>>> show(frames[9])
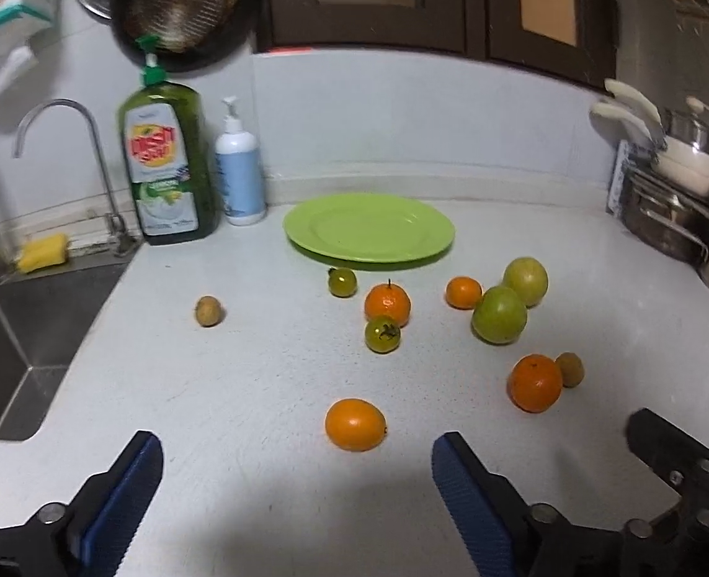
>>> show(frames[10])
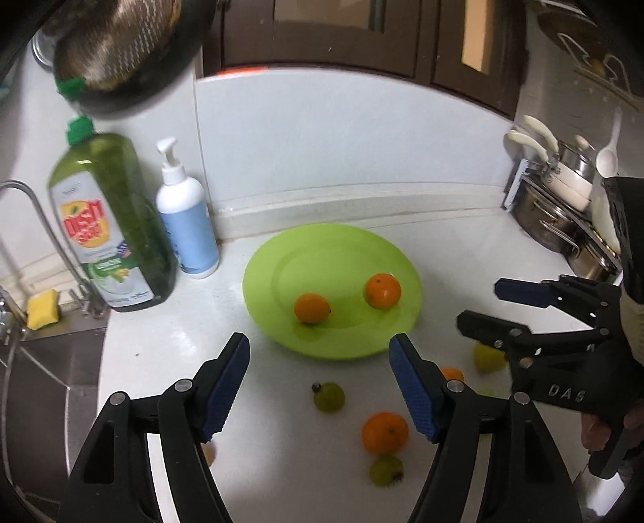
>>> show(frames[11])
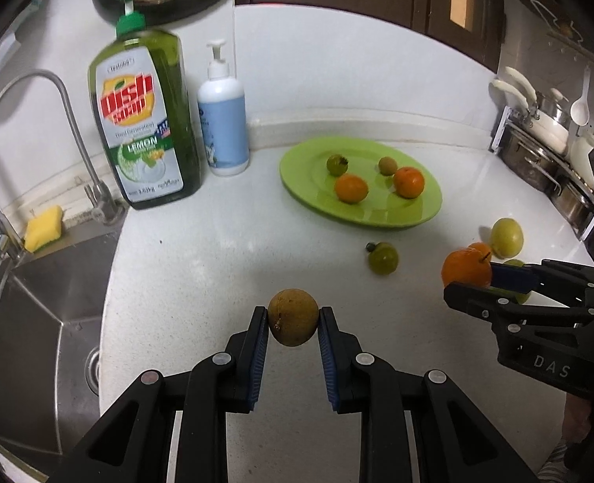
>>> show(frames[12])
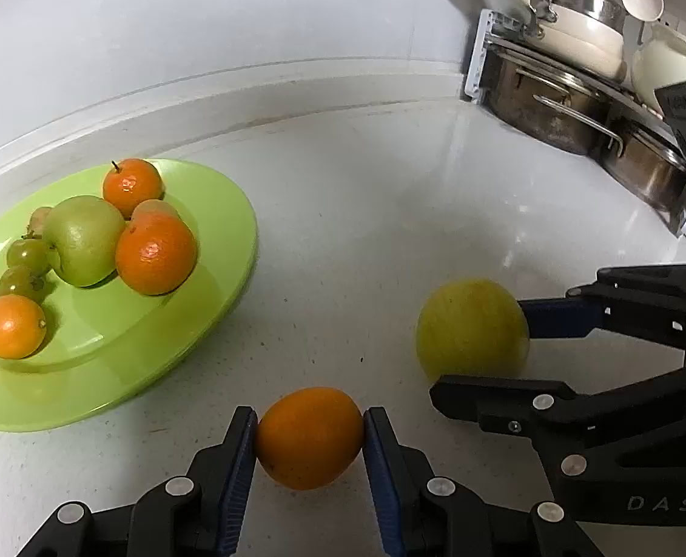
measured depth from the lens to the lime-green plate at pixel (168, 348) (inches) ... 5.4
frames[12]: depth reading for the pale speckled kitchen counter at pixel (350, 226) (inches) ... 9.5
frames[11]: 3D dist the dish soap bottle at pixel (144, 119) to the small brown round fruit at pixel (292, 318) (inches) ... 9.4
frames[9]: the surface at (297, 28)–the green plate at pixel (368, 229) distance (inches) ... 14.6
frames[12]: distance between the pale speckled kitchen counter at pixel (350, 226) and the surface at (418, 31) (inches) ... 15.0
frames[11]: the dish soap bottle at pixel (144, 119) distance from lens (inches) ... 7.5
